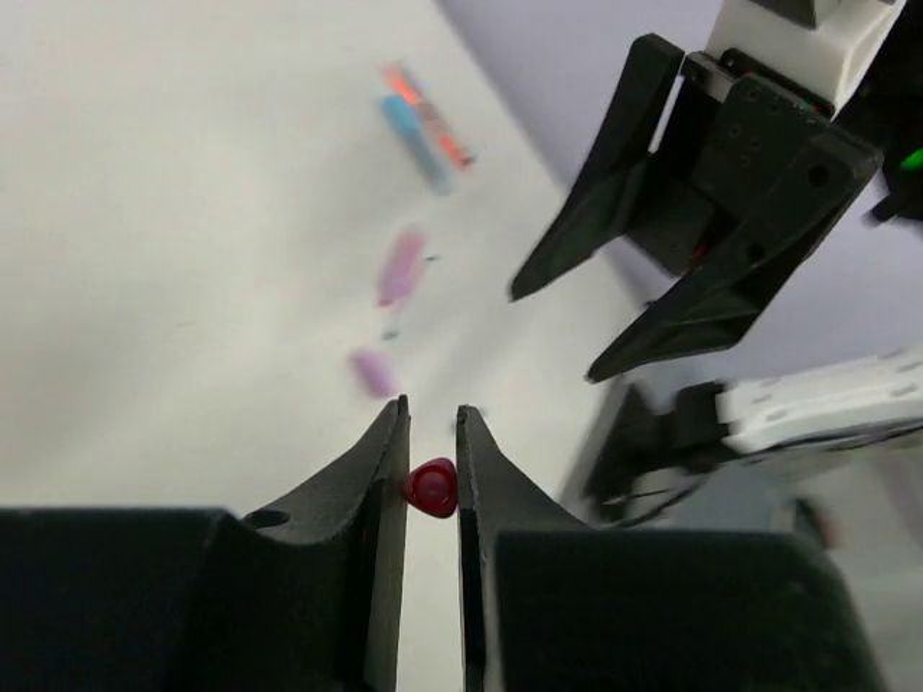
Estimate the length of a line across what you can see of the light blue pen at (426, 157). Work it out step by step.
Actual size ≈ 11.9 cm
Endpoints: (388, 94), (447, 193)
Size in the image = √((447 − 388)² + (193 − 94)²) = 115 px
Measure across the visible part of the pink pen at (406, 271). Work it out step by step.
Actual size ≈ 3.5 cm
Endpoints: (387, 263), (419, 277)
Size in the image = √((419 − 387)² + (277 − 263)²) = 35 px
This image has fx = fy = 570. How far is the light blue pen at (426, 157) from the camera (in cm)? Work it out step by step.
Distance = focal length × actual size ÷ size in the image = 570 × 11.9 ÷ 115 = 59.0 cm
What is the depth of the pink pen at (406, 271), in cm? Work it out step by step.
Distance = focal length × actual size ÷ size in the image = 570 × 3.5 ÷ 35 = 57.0 cm
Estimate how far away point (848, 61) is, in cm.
19.7
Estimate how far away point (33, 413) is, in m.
0.314
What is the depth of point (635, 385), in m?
0.737
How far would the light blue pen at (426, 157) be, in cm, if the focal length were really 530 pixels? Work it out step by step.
Distance = focal length × actual size ÷ size in the image = 530 × 11.9 ÷ 115 = 54.8 cm
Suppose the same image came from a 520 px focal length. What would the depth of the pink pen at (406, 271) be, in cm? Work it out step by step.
Distance = focal length × actual size ÷ size in the image = 520 × 3.5 ÷ 35 = 52.0 cm
